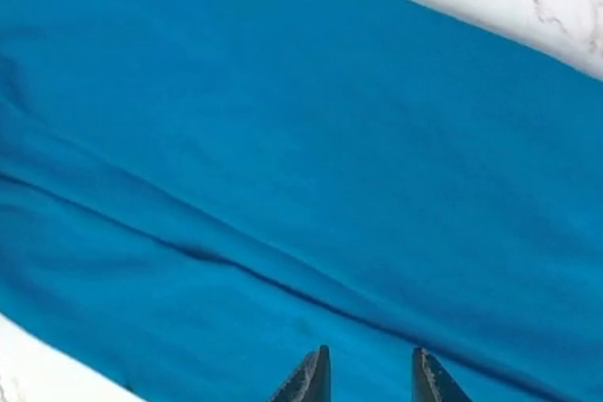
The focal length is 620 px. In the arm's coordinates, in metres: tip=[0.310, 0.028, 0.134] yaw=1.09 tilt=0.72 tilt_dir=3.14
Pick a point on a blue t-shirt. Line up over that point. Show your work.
Blue t-shirt: at (201, 155)
Going straight down, the gripper lands at: (480, 266)
Error right in the image ≈ -0.133 m
Error up in the image ≈ 0.043 m
Image right, in the arm's axes = (cos(yaw), sin(yaw)) = (cos(1.09), sin(1.09)) = (0.462, 0.887)
Image up, in the arm's axes = (-sin(yaw), cos(yaw)) = (-0.887, 0.462)
Move = error right · image right + error up · image up = -0.133 · (0.462, 0.887) + 0.043 · (-0.887, 0.462) = (-0.100, -0.098) m
Goal = tip + move = (0.310, 0.028) + (-0.100, -0.098) = (0.210, -0.070) m
Length of the move = √((-0.100)² + (-0.098)²) = 0.140 m
Lined up before the move (within 0.02 m)? 0.140 ≥ 0.02, so no
